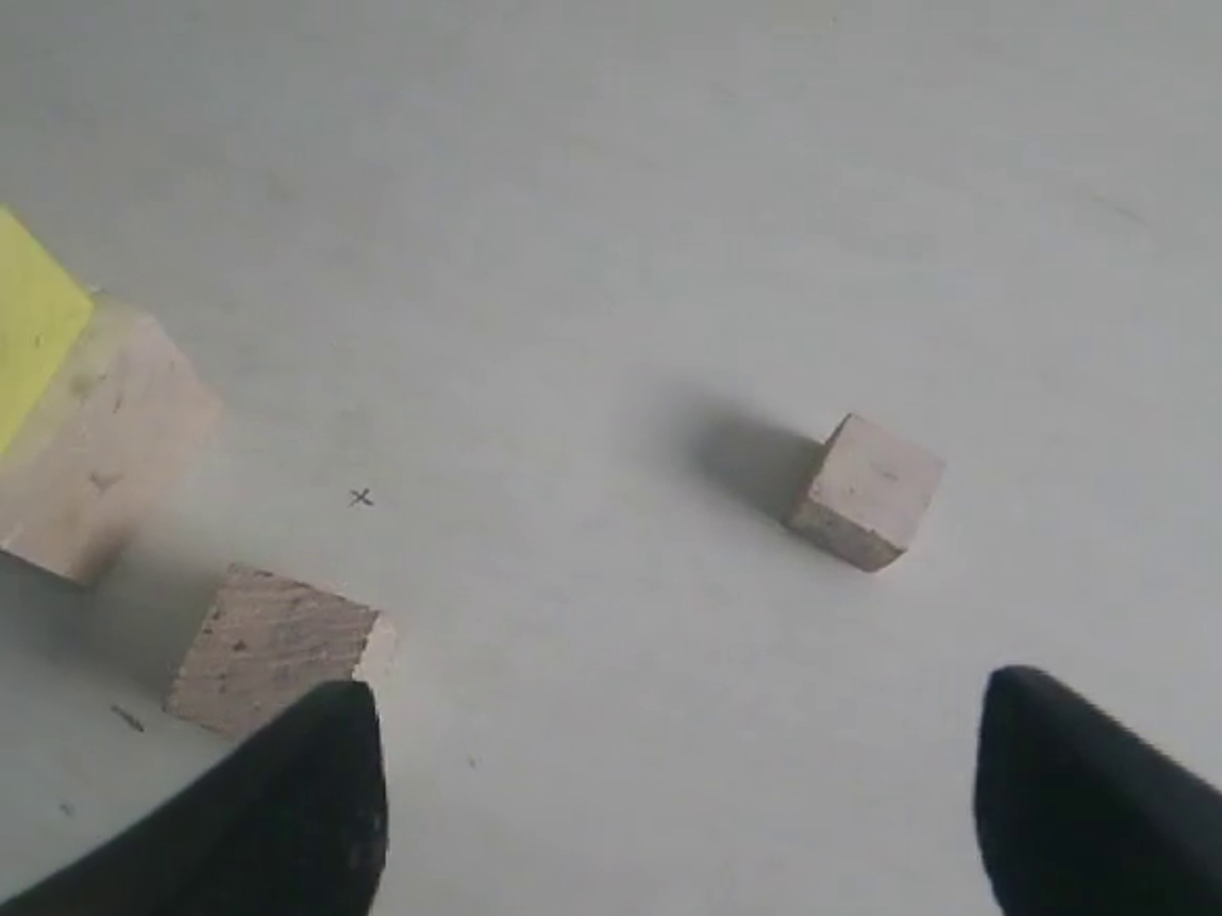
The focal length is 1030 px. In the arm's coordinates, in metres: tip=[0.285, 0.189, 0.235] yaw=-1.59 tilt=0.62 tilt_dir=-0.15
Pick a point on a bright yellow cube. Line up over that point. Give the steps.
Bright yellow cube: pixel (45, 304)
Where the gripper would land: (585, 737)
Gap right in the image ~ -0.156 m
Gap up in the image ~ 0.114 m
Image right, in the arm's axes = (cos(yaw), sin(yaw)) = (cos(-1.59), sin(-1.59)) = (-0.019, -1.000)
Image up, in the arm's axes = (-sin(yaw), cos(yaw)) = (1.000, -0.019)
Move = gap right * image right + gap up * image up = -0.156 * (-0.019, -1.000) + 0.114 * (1.000, -0.019) = (0.117, 0.154) m
Target = tip + move = (0.285, 0.189) + (0.117, 0.154) = (0.402, 0.343) m
Distance to move = sqrt(0.117**2 + 0.154**2) = 0.193 m
Lined up before moving (within 0.02 m)? 0.193 >= 0.02, so no
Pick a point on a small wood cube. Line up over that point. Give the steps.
Small wood cube: pixel (864, 504)
Where the gripper would land: (585, 737)
Gap right in the image ~ 0.094 m
Gap up in the image ~ 0.081 m
Image right, in the arm's axes = (cos(yaw), sin(yaw)) = (cos(-1.59), sin(-1.59)) = (-0.019, -1.000)
Image up, in the arm's axes = (-sin(yaw), cos(yaw)) = (1.000, -0.019)
Move = gap right * image right + gap up * image up = 0.094 * (-0.019, -1.000) + 0.081 * (1.000, -0.019) = (0.079, -0.096) m
Target = tip + move = (0.285, 0.189) + (0.079, -0.096) = (0.364, 0.093) m
Distance to move = sqrt(0.079**2 + (-0.096)**2) = 0.124 m
Lined up before moving (within 0.02 m)? 0.124 >= 0.02, so no
